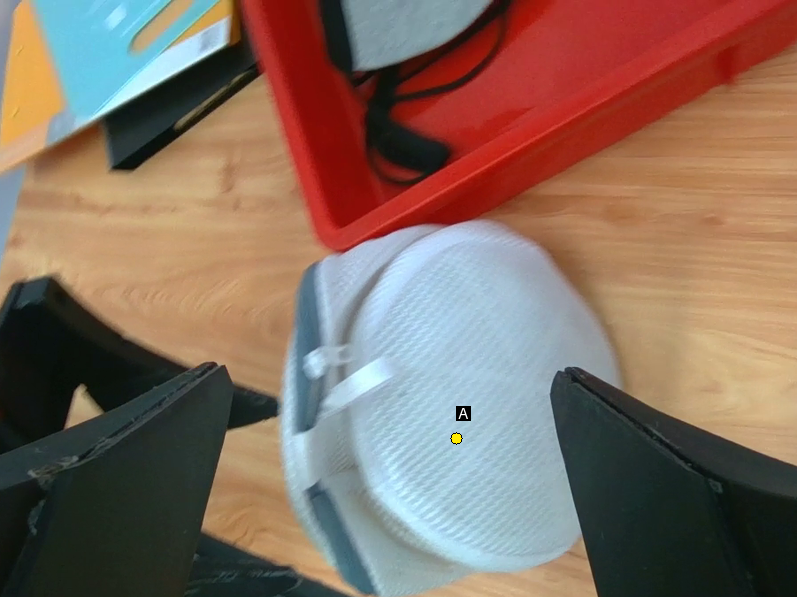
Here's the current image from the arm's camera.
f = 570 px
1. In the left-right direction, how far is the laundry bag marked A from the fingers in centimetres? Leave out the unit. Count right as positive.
+2.9
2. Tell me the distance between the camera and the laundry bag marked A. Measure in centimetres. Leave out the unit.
24.8
